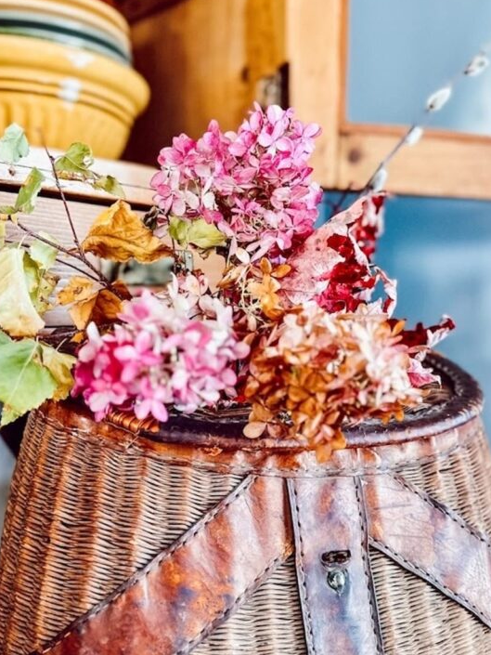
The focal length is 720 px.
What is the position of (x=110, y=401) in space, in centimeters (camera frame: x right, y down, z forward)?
(-9, 5, 45)

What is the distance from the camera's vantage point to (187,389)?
0.44m

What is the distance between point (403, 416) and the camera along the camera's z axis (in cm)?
51

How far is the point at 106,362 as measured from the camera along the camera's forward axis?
0.44m

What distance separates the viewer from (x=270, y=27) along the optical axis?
865 millimetres

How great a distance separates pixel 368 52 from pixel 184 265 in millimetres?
513

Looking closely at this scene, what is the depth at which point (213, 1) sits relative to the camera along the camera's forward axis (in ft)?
3.23

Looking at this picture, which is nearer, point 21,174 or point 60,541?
point 60,541

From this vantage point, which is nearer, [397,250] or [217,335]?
[217,335]

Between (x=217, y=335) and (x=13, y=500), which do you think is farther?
(x=13, y=500)

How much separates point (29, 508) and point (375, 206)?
0.49m

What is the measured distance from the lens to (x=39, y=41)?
73cm

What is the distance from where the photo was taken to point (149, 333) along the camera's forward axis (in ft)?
1.41

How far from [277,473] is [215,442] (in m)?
0.05

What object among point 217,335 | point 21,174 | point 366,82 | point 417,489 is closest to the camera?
point 217,335

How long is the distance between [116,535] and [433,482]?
242 millimetres

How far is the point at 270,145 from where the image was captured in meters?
0.54

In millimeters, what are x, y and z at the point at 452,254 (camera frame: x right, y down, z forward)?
(297, -105, 1056)

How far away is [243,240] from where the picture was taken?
558mm

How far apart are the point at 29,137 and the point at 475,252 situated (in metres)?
0.64

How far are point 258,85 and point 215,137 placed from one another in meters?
0.36

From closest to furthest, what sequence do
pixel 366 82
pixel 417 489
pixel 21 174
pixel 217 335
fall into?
1. pixel 217 335
2. pixel 417 489
3. pixel 21 174
4. pixel 366 82

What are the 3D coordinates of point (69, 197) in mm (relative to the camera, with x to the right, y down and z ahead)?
(-178, -130, 721)
